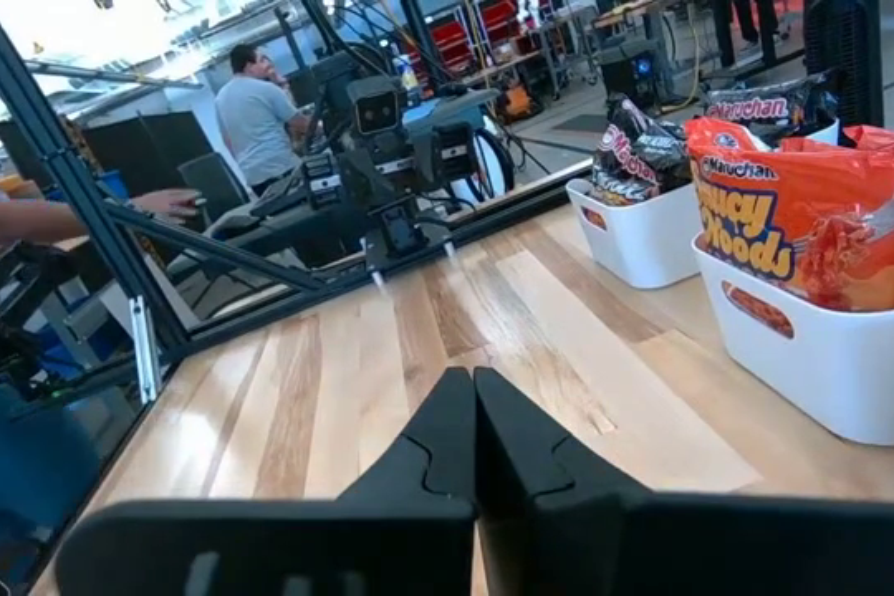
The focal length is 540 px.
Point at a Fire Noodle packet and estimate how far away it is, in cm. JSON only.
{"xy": [813, 214], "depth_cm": 22.7}
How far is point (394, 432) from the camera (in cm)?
39.0
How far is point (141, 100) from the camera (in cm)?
360.2
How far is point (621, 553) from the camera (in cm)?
4.0
